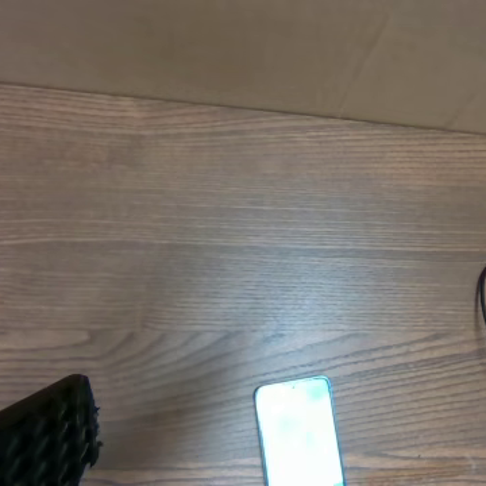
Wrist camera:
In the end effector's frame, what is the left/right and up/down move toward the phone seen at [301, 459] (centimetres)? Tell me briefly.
The gripper should go 0.6 centimetres left and 30.0 centimetres down.
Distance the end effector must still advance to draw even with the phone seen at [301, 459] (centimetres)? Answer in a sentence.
In the gripper's forward direction, the gap from the tips to the phone seen at [301, 459] measures 21.6 centimetres.
